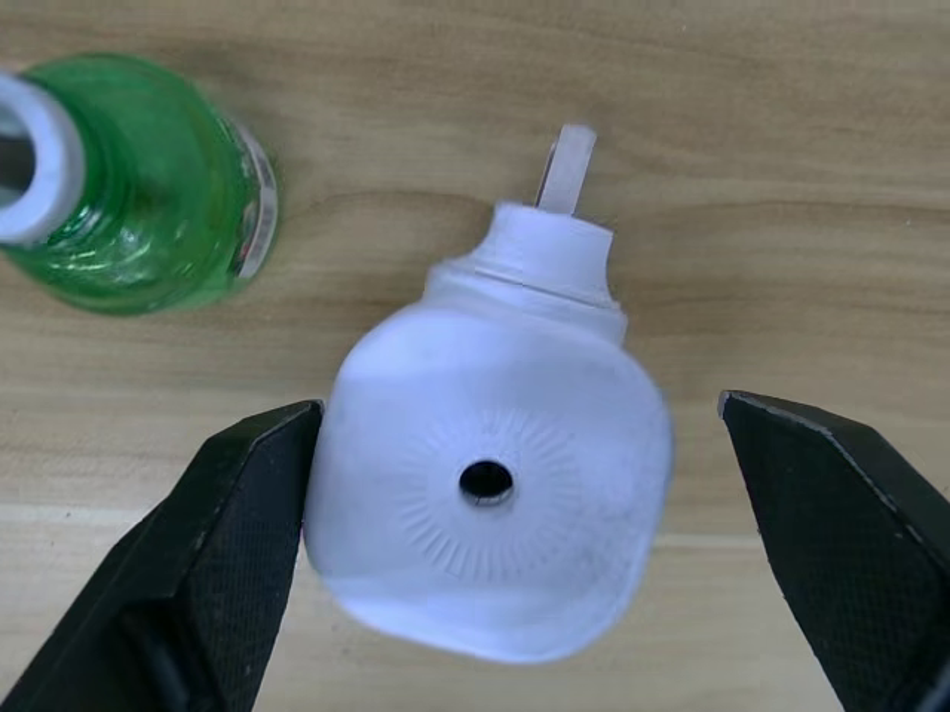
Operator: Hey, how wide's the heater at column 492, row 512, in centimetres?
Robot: 5.0 cm
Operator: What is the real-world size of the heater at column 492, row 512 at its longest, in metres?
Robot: 0.092 m
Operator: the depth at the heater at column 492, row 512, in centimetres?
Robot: 8.5 cm
